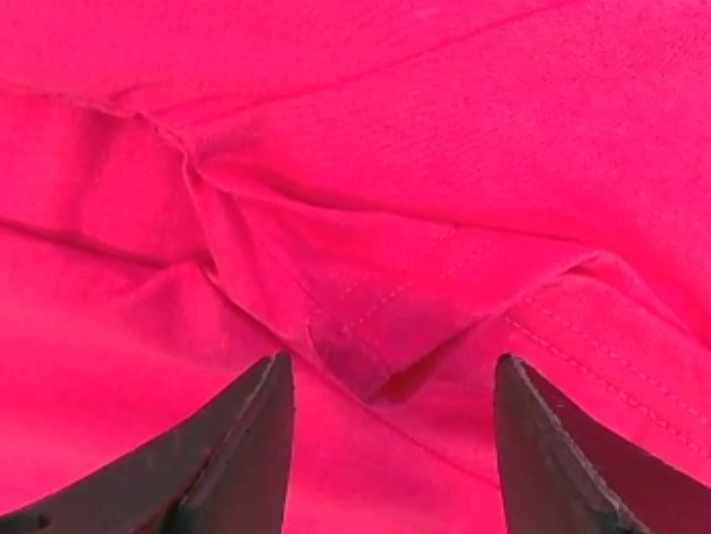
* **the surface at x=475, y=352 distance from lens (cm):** 19.1
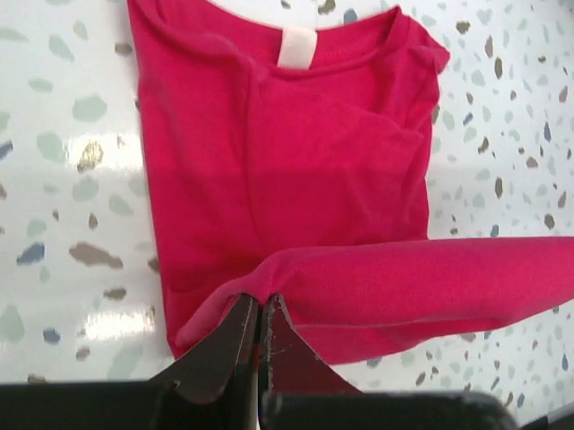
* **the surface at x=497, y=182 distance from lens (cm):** 41.9
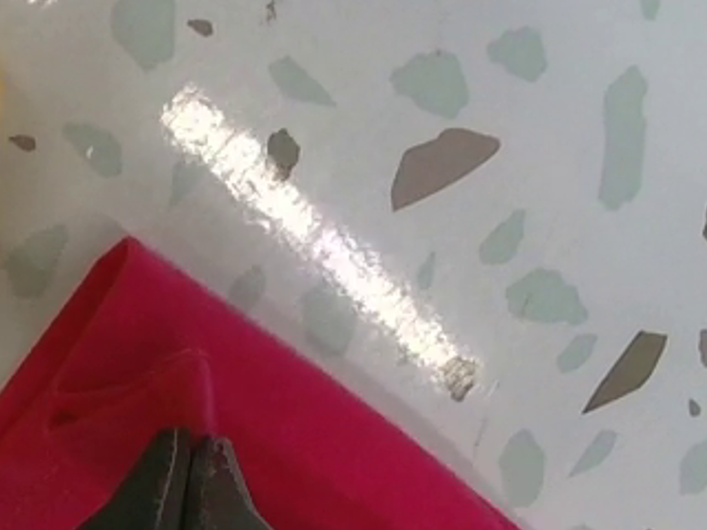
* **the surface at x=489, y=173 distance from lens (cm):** 19.8
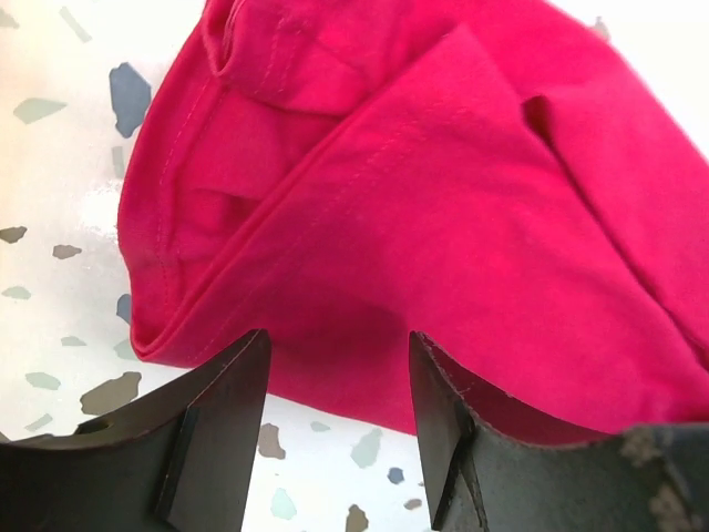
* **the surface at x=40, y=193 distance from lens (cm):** 13.9
